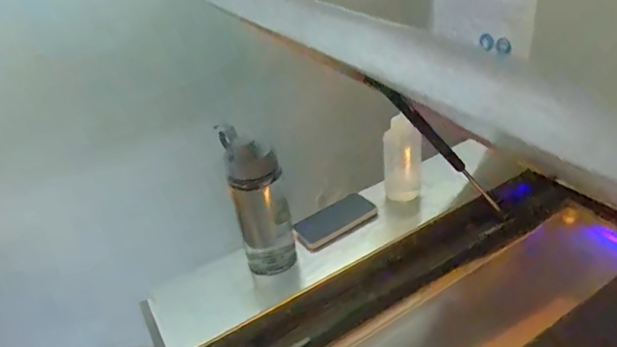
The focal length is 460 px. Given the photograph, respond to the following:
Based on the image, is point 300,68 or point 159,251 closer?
point 300,68

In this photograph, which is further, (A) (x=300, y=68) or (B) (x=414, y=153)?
(B) (x=414, y=153)

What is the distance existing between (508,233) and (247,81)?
0.604m

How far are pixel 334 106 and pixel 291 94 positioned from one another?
0.119 metres

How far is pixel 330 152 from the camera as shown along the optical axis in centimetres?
93.4

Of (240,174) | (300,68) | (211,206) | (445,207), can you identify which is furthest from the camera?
(445,207)

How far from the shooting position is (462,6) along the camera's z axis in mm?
792

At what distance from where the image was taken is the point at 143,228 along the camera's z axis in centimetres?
92.5

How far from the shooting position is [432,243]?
0.870 meters

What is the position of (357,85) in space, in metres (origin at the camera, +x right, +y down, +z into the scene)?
(0.084, -0.150, 0.784)

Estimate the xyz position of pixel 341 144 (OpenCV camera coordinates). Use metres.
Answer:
(0.066, -0.057, 0.921)

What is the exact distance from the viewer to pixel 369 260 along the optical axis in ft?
2.743

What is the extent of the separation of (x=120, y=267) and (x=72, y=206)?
21.6cm

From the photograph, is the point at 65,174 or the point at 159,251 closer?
the point at 65,174

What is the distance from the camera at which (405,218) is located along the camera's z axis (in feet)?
3.042

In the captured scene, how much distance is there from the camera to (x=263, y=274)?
0.841m

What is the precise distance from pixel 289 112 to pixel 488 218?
1.498 ft

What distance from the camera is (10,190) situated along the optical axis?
792mm

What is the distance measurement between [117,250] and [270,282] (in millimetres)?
357

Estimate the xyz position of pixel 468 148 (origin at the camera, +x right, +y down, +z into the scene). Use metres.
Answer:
(0.390, -0.061, 1.123)

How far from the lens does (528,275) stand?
2.897ft

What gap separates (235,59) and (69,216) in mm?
543

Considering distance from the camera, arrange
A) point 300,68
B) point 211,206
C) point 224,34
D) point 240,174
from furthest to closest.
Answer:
point 211,206, point 240,174, point 300,68, point 224,34
